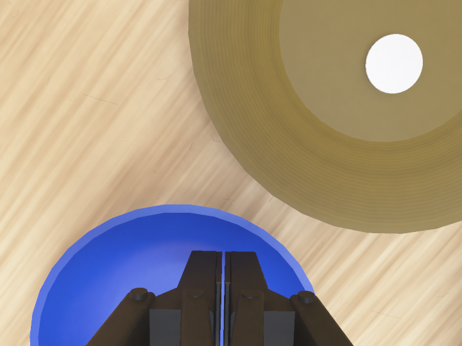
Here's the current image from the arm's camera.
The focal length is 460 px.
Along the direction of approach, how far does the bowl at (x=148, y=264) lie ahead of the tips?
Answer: 0.024 meters
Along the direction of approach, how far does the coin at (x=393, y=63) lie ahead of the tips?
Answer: 0.026 meters
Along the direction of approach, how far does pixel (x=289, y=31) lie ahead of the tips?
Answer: 0.027 meters
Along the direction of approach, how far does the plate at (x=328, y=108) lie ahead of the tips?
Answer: 0.027 meters
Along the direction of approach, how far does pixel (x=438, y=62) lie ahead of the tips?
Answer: 0.029 meters
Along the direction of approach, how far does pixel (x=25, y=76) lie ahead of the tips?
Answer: 0.027 meters
